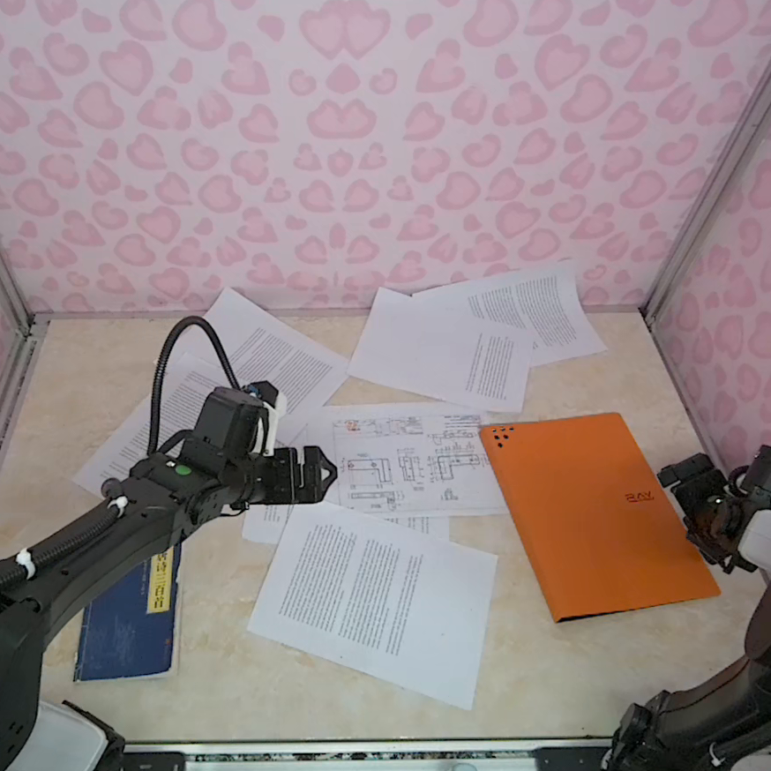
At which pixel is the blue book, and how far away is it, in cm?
(130, 633), 85.4 cm
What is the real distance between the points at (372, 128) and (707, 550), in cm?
74.7
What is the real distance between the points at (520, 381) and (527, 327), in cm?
13.5
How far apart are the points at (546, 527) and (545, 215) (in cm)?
51.6
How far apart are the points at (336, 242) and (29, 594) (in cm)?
82.8
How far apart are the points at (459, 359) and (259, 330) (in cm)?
36.1
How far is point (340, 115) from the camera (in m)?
0.978
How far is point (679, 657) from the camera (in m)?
0.841
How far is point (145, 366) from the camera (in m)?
1.172
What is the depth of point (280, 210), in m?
1.100
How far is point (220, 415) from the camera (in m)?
0.679
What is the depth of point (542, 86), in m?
0.947
